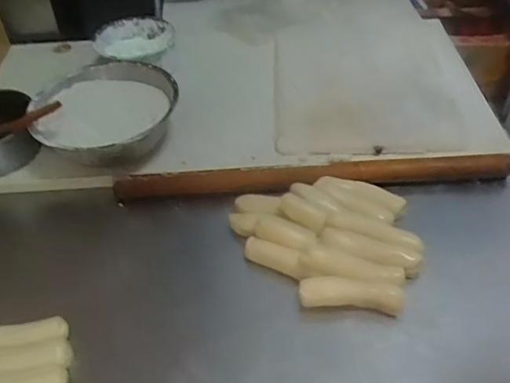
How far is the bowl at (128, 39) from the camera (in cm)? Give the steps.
Opposite edges: (93, 38), (174, 38)
True span ≈ 13.3 cm
Apparent span = 174 - 93 = 81 px
Focal length ≈ 540 px
Depth = focal length · true span / apparent span = 540 · 13.3 / 81 = 88.7 cm
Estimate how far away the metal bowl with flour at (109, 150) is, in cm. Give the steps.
Opposite edges: (28, 108), (175, 108)
True span ≈ 21.0 cm
Apparent span = 175 - 28 = 147 px
Depth = focal length · true span / apparent span = 540 · 21.0 / 147 = 77.1 cm
